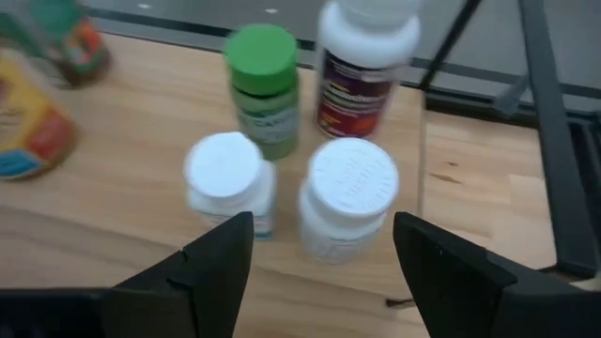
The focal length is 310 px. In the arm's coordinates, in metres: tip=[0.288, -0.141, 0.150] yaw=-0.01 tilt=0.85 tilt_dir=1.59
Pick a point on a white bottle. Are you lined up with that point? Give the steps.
White bottle: at (228, 173)
Spot straight below the gripper: (319, 276)
Gap right in the picture ≈ -0.047 m
Gap up in the picture ≈ 0.037 m
Picture right, in the arm's axes = (cos(yaw), sin(yaw)) = (cos(-0.01), sin(-0.01)) = (1.000, -0.010)
Picture up, in the arm's axes = (-sin(yaw), cos(yaw)) = (0.010, 1.000)
Move = gap right × picture right + gap up × picture up = -0.047 × (1.000, -0.010) + 0.037 × (0.010, 1.000) = (-0.047, 0.037) m
New position = tip + move = (0.288, -0.141) + (-0.047, 0.037) = (0.241, -0.104) m
Distance to move = √((-0.047)² + 0.037²) = 0.060 m
Lined up (within 0.02 m)? 0.060 ≥ 0.02, so no
